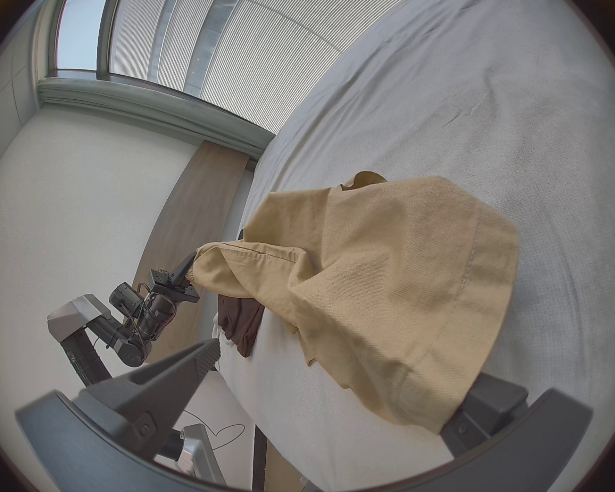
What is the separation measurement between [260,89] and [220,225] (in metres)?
0.957

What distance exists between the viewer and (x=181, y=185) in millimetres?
977

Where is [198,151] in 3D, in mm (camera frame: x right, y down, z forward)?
(-796, -700, 1107)

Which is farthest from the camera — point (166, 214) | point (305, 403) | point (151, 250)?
point (166, 214)

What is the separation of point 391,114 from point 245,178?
4.113ft

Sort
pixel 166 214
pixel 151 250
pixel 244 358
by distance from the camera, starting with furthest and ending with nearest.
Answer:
pixel 166 214
pixel 151 250
pixel 244 358

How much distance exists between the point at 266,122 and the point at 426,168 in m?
1.377

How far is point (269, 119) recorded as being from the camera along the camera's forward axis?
3.795 ft

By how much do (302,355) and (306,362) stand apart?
0.56 inches

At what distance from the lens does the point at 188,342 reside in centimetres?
72.8

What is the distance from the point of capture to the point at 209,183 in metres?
1.083

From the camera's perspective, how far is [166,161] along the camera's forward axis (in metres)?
1.010

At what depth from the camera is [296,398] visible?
22.4cm

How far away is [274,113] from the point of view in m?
1.113

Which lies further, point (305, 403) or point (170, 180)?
point (170, 180)

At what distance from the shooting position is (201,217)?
0.988m

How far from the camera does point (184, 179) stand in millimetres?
996

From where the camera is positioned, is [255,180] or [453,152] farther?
[255,180]

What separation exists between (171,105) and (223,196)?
29.91 inches

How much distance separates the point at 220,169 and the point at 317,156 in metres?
1.029

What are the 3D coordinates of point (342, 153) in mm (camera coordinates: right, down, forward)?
(70, -181, 331)

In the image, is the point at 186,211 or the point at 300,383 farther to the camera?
the point at 186,211

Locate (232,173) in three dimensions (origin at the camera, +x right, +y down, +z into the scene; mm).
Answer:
(-539, -529, 1199)
